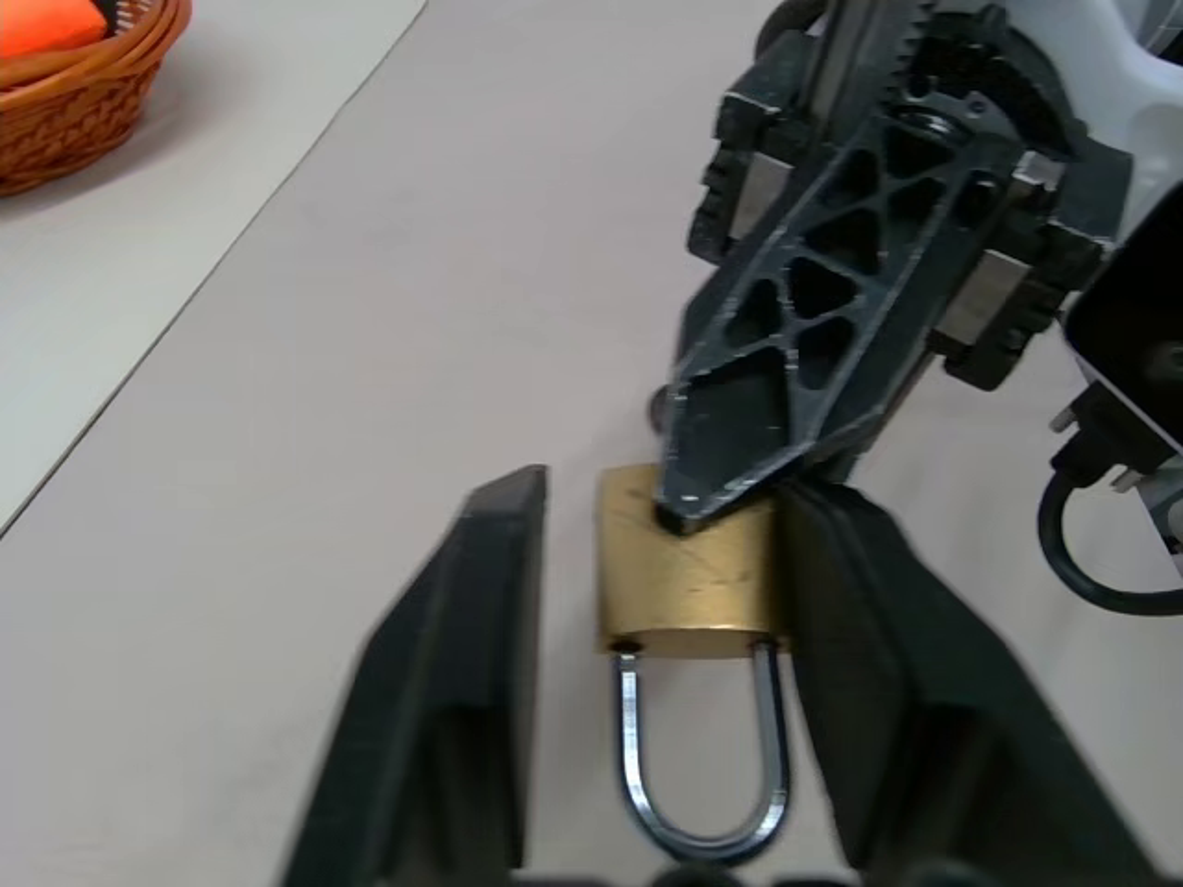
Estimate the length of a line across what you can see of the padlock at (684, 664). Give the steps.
Physical span ≈ 1.9 cm
Endpoints: (617, 667), (777, 662)
Span in pixels = √((777 − 617)² + (667 − 662)²) = 160 px
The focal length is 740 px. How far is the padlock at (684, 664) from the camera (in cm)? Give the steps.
Depth = focal length × physical span ÷ span in pixels = 740 × 1.9 ÷ 160 = 8.8 cm
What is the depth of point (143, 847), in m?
0.169
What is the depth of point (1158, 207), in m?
0.111
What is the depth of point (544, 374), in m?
0.281
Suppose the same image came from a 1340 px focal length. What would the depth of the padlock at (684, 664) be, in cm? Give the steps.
Depth = focal length × physical span ÷ span in pixels = 1340 × 1.9 ÷ 160 = 15.9 cm
